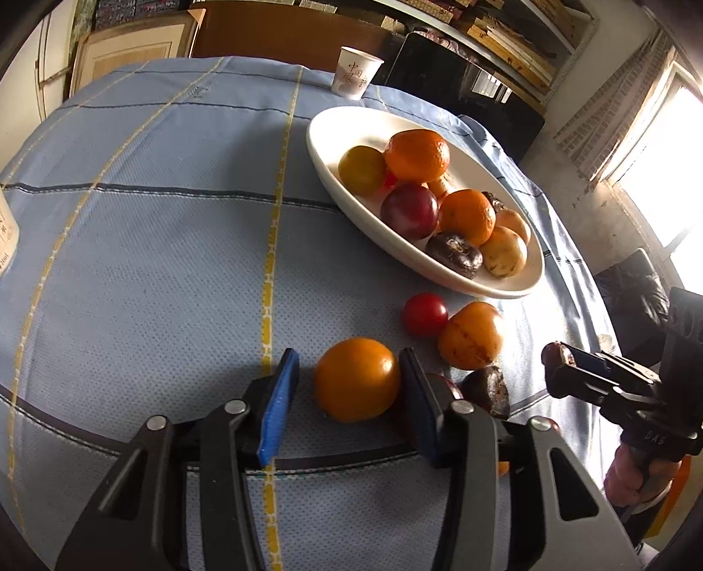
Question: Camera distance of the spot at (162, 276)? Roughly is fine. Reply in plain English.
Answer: The distance from the camera to the spot at (162, 276) is 5 inches.

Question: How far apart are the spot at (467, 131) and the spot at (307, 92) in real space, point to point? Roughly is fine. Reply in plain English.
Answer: Measured point to point, the spot at (467, 131) and the spot at (307, 92) are 15 inches apart.

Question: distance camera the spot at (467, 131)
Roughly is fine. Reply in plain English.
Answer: The photo places the spot at (467, 131) at a depth of 20 inches.

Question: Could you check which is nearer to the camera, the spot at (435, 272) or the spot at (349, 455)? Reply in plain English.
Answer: Between the spot at (435, 272) and the spot at (349, 455), the one closer to the camera is the spot at (349, 455).

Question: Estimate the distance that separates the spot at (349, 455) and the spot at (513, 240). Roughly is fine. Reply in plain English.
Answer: The spot at (349, 455) and the spot at (513, 240) sit about 8 inches from each other.

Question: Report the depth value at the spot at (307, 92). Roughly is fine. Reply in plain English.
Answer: The camera is separated from the spot at (307, 92) by 13 inches.

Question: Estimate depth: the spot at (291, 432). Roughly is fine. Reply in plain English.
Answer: The camera's distance to the spot at (291, 432) comes out to 4 inches.

